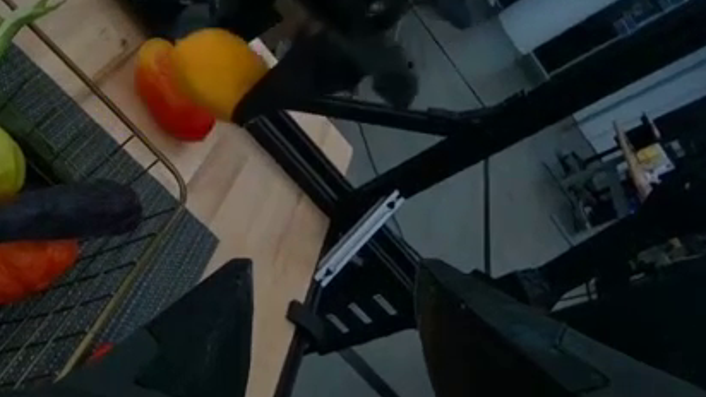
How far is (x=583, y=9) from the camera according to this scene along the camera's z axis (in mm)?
5478

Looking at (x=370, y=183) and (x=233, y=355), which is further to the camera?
(x=370, y=183)

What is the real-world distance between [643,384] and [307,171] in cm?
69.8

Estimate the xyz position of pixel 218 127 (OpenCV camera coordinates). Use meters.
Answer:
(-0.165, -0.087, 0.662)

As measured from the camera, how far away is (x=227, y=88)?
0.338m

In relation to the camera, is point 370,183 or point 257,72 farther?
point 370,183

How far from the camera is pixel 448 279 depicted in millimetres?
95

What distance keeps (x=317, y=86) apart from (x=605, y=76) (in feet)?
1.243

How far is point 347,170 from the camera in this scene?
2.914 feet

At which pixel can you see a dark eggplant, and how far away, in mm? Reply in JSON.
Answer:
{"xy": [12, 221], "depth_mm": 295}

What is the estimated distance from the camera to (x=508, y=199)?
4584mm

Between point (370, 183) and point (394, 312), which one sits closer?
point (370, 183)

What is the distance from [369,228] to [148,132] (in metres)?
0.301

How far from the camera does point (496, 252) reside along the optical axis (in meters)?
3.859

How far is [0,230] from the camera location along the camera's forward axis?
0.955 ft

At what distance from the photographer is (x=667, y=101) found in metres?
5.729

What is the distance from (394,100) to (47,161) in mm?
291

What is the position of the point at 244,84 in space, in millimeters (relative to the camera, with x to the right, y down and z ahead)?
(-69, -72, 342)
